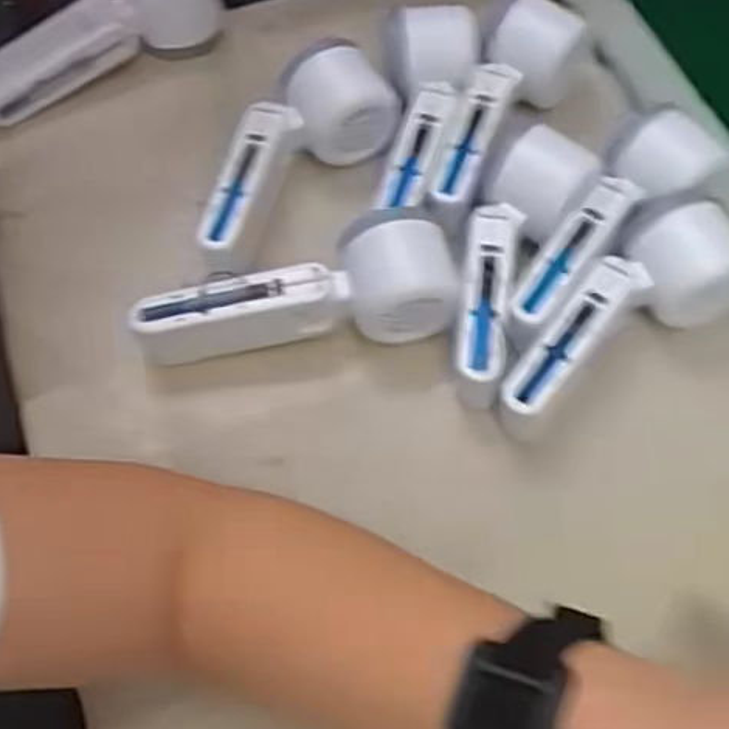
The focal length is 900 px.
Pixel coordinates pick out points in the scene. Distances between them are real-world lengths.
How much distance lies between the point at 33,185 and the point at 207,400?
0.183 metres

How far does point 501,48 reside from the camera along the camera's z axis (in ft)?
1.720

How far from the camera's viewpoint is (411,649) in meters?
0.312

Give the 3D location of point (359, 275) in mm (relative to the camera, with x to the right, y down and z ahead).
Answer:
(-3, -48, 478)

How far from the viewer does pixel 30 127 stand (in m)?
0.554

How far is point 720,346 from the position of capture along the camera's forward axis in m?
0.474

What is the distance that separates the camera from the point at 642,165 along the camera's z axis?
19.42 inches

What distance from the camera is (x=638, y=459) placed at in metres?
0.461

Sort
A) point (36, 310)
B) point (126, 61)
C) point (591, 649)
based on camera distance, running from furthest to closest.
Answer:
point (126, 61), point (36, 310), point (591, 649)

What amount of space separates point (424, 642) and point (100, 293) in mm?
295

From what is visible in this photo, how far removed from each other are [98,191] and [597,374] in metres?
0.309

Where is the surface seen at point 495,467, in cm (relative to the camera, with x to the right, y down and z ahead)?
(6.8, 5.3, 46.3)

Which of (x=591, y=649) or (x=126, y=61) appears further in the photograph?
(x=126, y=61)

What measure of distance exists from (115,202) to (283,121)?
11.1cm

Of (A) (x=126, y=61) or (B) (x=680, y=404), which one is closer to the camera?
(B) (x=680, y=404)

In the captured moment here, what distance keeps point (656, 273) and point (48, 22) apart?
0.392 meters

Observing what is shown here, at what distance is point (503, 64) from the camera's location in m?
0.525

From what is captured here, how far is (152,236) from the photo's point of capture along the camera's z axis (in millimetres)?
527

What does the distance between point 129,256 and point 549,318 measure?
24.2cm

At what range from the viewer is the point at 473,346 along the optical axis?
447 millimetres

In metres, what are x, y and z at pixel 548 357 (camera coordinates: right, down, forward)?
(0.092, -0.004, 0.446)

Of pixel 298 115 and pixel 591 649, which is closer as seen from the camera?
pixel 591 649

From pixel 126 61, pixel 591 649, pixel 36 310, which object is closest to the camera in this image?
pixel 591 649
